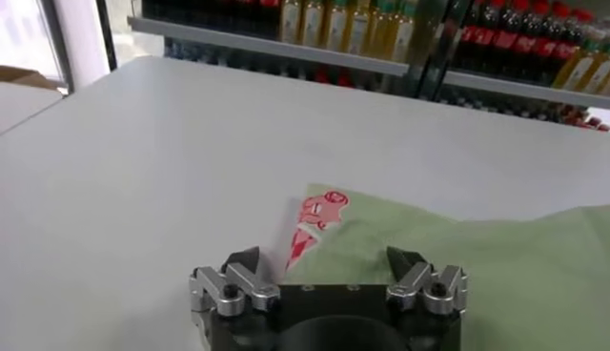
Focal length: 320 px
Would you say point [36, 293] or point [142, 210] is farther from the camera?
Point [142, 210]
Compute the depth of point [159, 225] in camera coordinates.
229mm
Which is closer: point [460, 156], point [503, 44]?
Point [460, 156]
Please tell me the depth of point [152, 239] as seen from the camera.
218mm
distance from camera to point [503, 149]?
442mm
